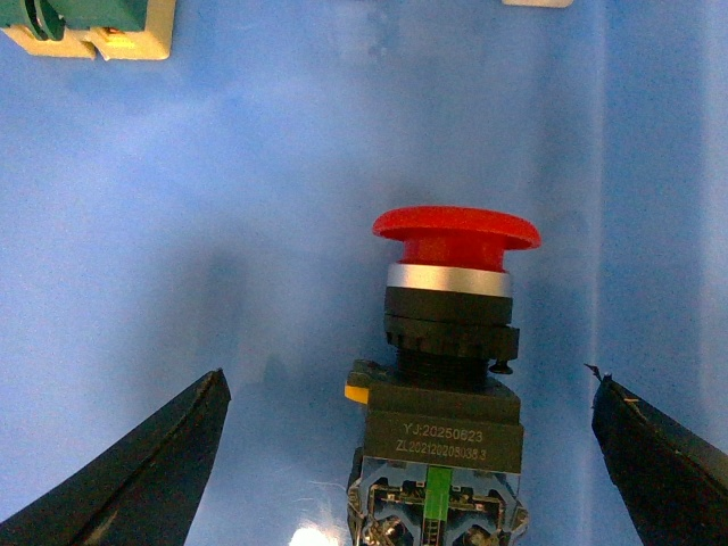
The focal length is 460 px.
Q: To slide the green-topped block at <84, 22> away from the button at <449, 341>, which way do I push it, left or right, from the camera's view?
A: Left
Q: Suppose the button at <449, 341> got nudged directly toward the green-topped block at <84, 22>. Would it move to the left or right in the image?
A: Left
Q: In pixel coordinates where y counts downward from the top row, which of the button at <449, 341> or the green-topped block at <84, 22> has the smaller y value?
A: The green-topped block
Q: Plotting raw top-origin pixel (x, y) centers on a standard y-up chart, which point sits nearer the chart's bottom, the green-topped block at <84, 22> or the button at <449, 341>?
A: The green-topped block
